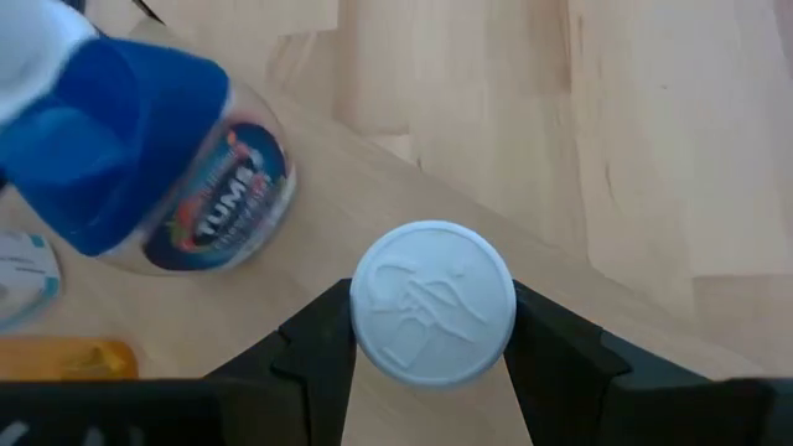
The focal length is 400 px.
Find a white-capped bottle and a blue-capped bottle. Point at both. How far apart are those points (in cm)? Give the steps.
White-capped bottle: at (433, 315), depth ≈ 8.8 cm
Blue-capped bottle: at (136, 161), depth ≈ 10.6 cm
Offset across the image ≈ 8.5 cm
Depth offset = 10.6 - 8.8 = 1.8 cm
Straight-line distance = sqrt(offset across the image^2 + depth offset^2) = sqrt(8.5^2 + 1.8^2) = 8.7 cm
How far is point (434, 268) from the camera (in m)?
0.090
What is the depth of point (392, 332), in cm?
8.8
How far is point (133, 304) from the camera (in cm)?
18.5
